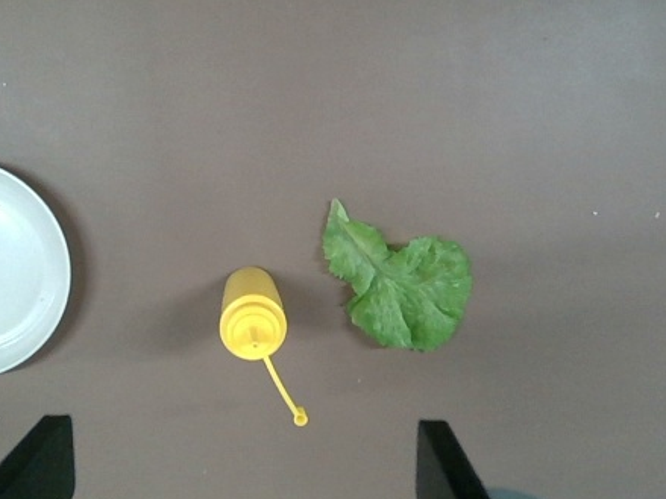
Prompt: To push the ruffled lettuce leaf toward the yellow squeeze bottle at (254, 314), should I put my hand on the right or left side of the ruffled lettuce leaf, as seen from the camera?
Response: Right

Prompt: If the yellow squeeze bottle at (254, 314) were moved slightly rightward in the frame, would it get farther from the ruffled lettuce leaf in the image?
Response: No

